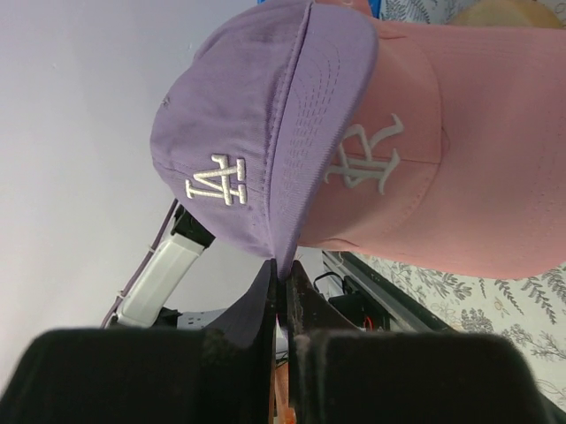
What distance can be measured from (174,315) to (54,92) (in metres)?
0.610

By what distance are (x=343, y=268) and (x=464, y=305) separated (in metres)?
0.423

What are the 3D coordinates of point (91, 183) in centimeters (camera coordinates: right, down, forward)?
(-47.7, -8.0, 84.3)

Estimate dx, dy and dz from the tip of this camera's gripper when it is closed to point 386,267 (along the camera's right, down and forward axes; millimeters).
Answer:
(160, 62, 397)

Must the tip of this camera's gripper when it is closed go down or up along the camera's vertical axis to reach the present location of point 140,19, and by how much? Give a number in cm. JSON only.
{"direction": "up", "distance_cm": 47.5}

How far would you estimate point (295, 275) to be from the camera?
0.383ft

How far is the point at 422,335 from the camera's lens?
0.112 feet

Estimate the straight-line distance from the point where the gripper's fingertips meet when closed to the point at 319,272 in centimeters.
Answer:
84.0

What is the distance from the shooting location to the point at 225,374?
1.45 inches

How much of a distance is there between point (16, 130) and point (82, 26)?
0.284 meters

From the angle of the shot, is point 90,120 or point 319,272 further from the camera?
point 319,272

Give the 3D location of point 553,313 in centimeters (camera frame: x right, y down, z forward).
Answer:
(20.1, 7.3, 25.7)

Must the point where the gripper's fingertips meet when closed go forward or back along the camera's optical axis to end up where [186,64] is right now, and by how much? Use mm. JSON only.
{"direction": "forward", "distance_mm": 677}

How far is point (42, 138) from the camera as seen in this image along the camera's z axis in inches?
31.77

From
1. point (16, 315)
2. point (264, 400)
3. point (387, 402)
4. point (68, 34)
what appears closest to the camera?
point (387, 402)

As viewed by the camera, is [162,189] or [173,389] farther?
[162,189]

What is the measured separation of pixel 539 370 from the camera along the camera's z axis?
0.276 metres

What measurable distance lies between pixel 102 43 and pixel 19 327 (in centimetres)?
73.3

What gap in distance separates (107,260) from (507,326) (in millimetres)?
872

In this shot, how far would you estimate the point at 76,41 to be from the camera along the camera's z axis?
78.2cm

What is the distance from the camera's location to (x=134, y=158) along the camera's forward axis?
0.848m

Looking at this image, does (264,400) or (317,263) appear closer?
(264,400)

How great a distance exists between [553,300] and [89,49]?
95.4 centimetres

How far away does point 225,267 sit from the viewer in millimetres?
923

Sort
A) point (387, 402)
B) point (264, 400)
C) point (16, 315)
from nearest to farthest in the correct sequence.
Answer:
point (387, 402), point (264, 400), point (16, 315)

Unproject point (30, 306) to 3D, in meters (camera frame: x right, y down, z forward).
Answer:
(-0.649, 0.231, 0.868)

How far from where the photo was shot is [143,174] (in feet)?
2.814
